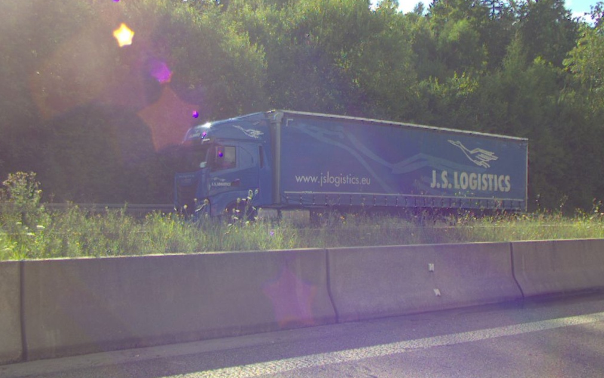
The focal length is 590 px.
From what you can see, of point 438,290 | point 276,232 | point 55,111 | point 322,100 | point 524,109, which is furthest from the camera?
point 524,109

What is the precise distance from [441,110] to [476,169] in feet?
64.7

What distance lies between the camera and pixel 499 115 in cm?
4568

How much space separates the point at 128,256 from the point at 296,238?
2.78 metres

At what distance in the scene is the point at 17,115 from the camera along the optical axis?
2734 cm

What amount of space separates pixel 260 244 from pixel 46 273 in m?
2.45

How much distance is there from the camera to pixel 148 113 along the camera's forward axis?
92.3 feet

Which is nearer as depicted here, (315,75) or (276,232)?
(276,232)

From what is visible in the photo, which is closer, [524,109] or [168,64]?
[168,64]

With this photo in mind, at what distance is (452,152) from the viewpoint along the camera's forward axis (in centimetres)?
2523

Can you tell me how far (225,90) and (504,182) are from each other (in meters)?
13.9

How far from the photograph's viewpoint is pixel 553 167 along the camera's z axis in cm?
4857

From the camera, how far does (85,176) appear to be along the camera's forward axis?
26442mm

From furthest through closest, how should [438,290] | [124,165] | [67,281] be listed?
[124,165]
[438,290]
[67,281]

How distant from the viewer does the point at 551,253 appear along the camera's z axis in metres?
9.85

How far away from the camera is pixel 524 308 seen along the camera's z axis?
8030mm

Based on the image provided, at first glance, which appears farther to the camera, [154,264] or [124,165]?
[124,165]

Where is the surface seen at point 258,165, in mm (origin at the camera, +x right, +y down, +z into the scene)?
(-1604, -809, 21250)

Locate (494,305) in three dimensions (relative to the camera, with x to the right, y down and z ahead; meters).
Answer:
(2.60, 1.53, 8.29)

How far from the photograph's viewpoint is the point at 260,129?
19837 mm

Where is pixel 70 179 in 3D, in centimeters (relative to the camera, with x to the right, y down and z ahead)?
(-1073, -43, 2634)

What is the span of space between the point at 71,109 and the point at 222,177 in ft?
36.0

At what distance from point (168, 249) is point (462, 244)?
14.8 feet
